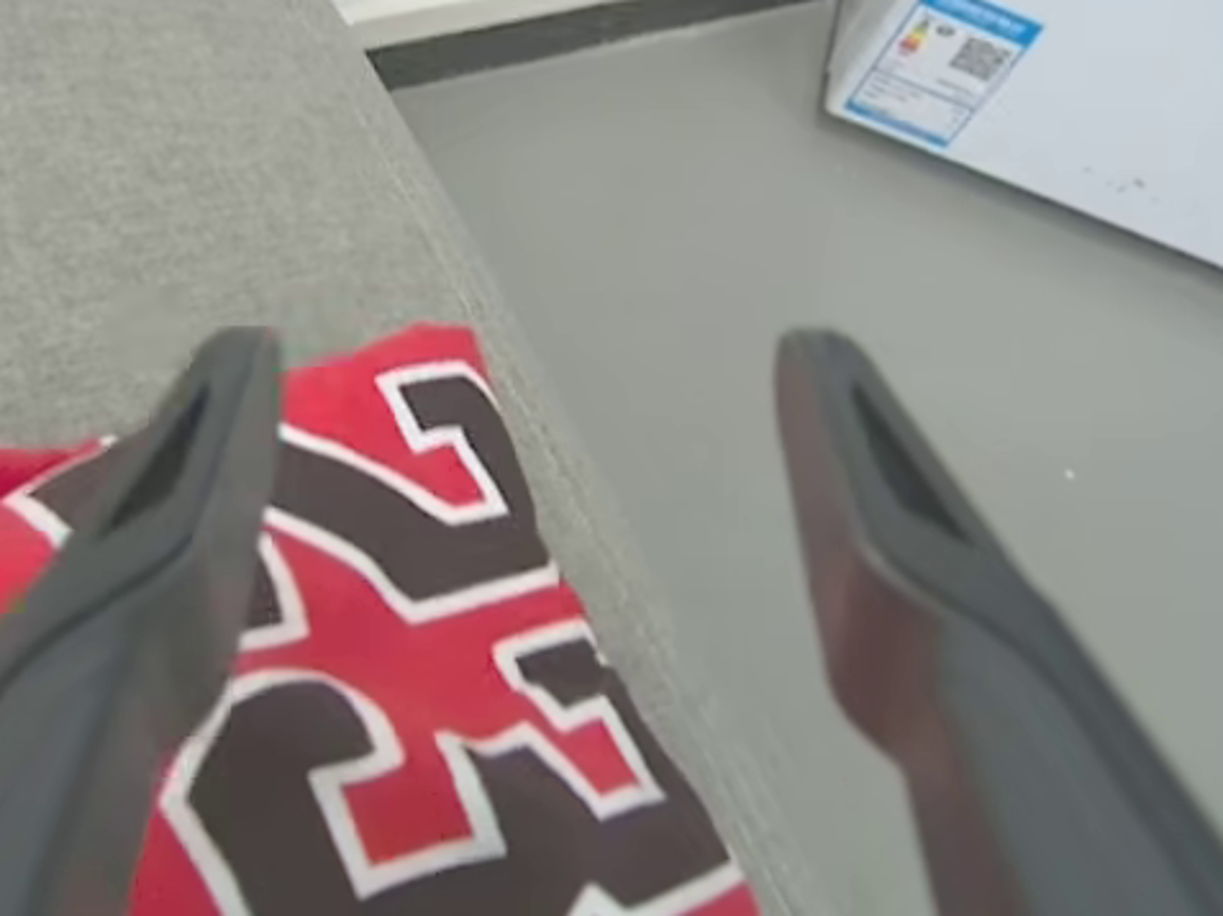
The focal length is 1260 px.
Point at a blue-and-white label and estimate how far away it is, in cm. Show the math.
Position in the image: (944, 65)
Endpoints: (896, 131), (989, 2)
Span in pixels = √((989 − 896)² + (131 − 2)²) = 159 px
Real span ≈ 10.0 cm
Distance from the camera = focal length × real span / span in pixels = 1260 × 10.0 / 159 = 79.2 cm
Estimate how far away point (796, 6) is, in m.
0.872
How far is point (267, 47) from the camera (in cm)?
27.2
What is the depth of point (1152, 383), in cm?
76.4
